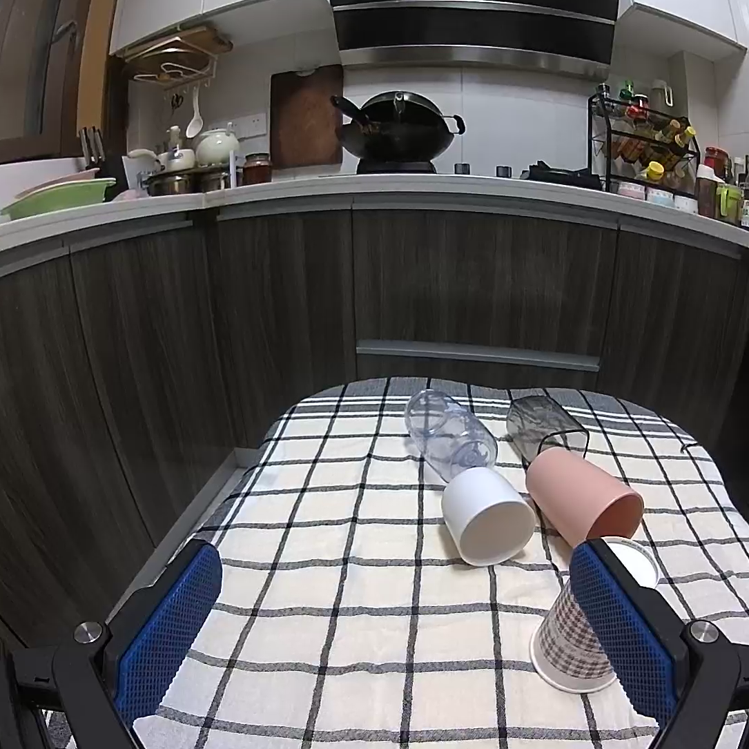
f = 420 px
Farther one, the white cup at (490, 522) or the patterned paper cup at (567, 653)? the white cup
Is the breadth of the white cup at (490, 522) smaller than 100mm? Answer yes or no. yes
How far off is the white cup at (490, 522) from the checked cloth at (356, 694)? 161mm
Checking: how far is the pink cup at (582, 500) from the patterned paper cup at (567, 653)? 137mm
